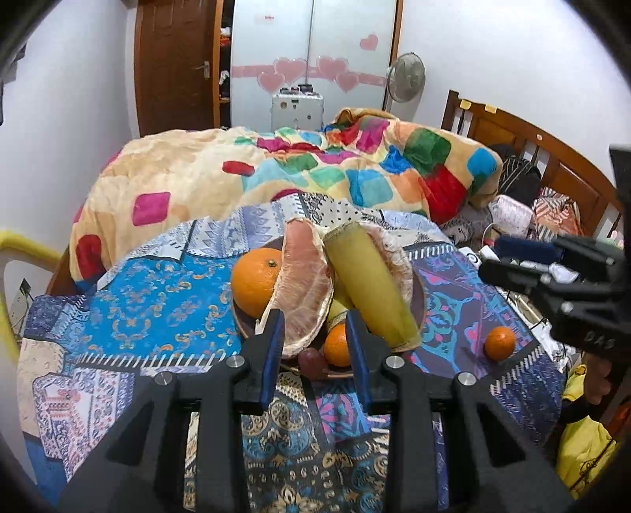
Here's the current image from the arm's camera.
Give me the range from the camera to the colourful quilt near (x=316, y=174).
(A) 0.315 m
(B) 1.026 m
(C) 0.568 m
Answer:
(C) 0.568 m
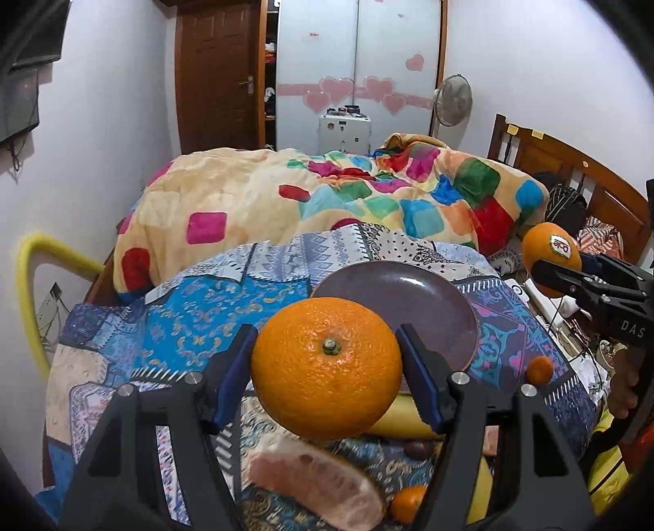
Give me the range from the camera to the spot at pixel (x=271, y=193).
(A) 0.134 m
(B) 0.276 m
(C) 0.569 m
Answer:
(C) 0.569 m
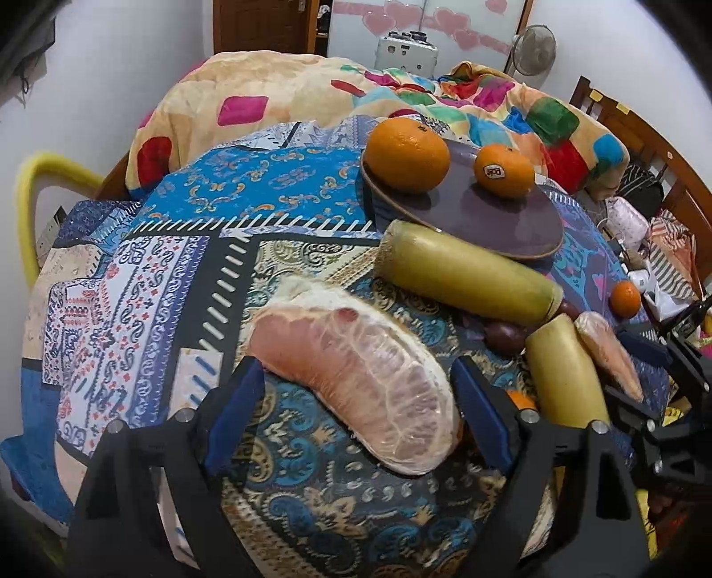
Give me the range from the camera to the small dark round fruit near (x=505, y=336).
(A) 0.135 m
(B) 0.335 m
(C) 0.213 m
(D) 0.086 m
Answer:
(A) 0.135 m
